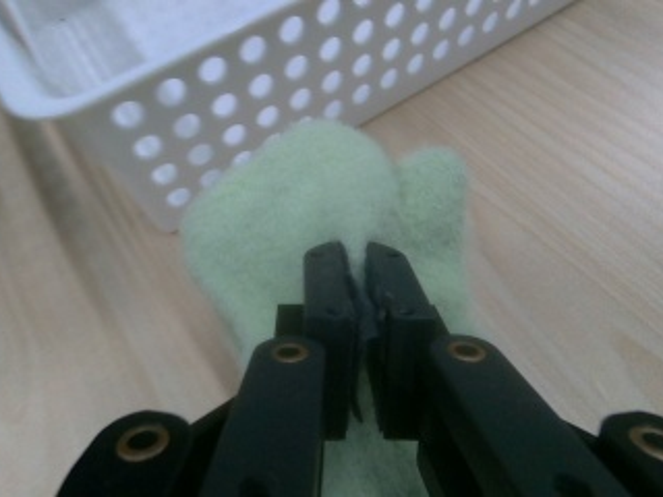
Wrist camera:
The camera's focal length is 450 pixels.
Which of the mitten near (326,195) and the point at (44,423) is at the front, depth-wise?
The mitten near (326,195)

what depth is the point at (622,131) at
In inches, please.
About 8.1 in

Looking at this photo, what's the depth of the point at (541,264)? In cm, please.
About 17.8 cm

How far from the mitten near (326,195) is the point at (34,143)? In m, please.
About 0.190 m

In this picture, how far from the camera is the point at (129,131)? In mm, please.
About 138 mm

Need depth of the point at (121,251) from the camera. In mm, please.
About 192 mm

